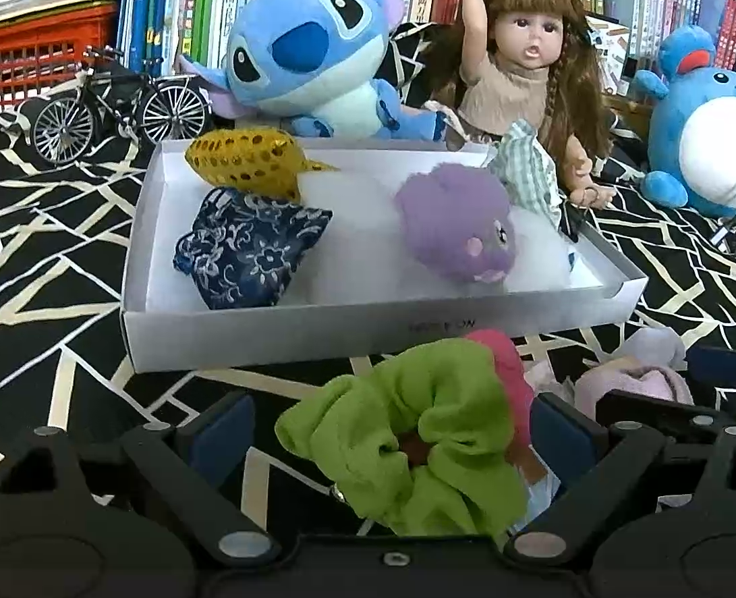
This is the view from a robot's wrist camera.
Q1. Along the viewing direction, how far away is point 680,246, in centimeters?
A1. 41.2

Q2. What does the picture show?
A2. A gripper faces a green scrunchie and a white box of soft items, with plush toys, a doll, a model bicycle and books behind.

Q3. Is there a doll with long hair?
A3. Yes, a doll with long brown hair sits behind the box.

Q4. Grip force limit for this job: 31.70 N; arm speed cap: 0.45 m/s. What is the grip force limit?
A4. The grip force limit is 31.70 N.

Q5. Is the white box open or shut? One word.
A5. Open

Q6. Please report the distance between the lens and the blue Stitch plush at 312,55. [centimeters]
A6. 36.6

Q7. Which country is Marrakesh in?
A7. Morocco

